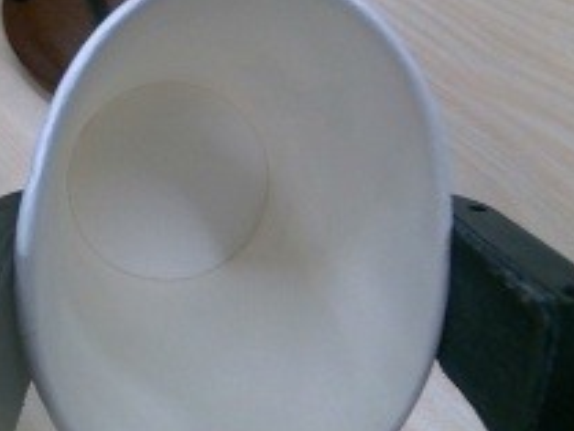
### Measure how far the spot at pixel (372, 281) and the spot at pixel (42, 275) are from each other. (in inches) Return JSON.
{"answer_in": 2.2}

### What distance is the spot at pixel (377, 83) from the camera at (inches)? Return JSON.
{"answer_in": 3.7}

### Which is closer to where the photo was taken from, the spot at pixel (517, 78) or the spot at pixel (48, 328)? Return JSON.
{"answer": "spot at pixel (48, 328)"}

### From where this photo was taken, how far away is the spot at pixel (429, 399) (inches)? Return JSON.
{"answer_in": 7.1}

### What's the camera's distance to the spot at pixel (42, 275) (inches)? Return JSON.
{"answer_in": 3.0}

### The spot at pixel (473, 64) and the spot at pixel (372, 281): which is further from the camera? Return JSON.
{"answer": "spot at pixel (473, 64)"}

